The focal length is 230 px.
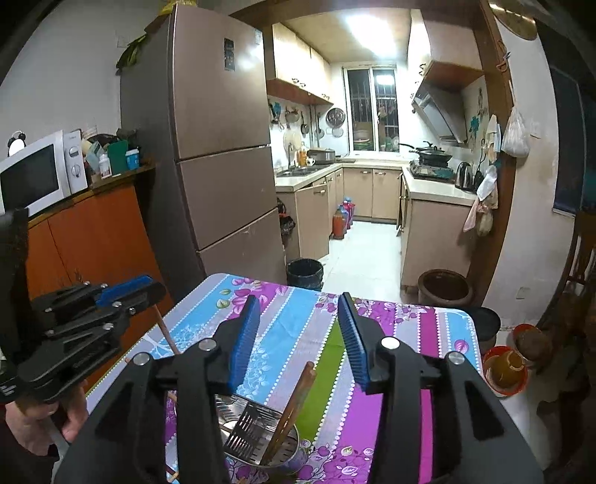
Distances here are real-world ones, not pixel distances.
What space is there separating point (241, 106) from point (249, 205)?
0.472 meters

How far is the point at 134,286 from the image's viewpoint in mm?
150

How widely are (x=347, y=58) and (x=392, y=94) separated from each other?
0.826 m

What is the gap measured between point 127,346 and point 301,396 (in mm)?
998

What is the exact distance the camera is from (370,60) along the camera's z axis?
2.313m

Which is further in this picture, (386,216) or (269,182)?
(386,216)

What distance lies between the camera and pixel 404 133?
2714 mm

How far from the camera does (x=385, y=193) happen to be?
271.1 cm

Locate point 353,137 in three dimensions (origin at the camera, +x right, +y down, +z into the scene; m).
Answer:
(0.807, -1.627, 3.072)

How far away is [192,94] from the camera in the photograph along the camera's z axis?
2.059 feet

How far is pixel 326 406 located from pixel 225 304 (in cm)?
37.8

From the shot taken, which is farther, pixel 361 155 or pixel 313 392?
pixel 361 155

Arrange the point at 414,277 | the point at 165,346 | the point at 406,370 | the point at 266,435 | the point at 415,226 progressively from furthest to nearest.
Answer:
the point at 414,277 → the point at 415,226 → the point at 165,346 → the point at 266,435 → the point at 406,370

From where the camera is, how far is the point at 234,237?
983mm

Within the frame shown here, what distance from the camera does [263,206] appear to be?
1.145 m

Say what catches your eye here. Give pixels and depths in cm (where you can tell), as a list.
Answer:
- striped table [406,335]: 43.1 cm
- steel holder [261,443]

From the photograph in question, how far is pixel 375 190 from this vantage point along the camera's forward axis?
275.2 cm

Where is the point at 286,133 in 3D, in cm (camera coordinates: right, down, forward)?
(-14.6, -132.6, 244.8)
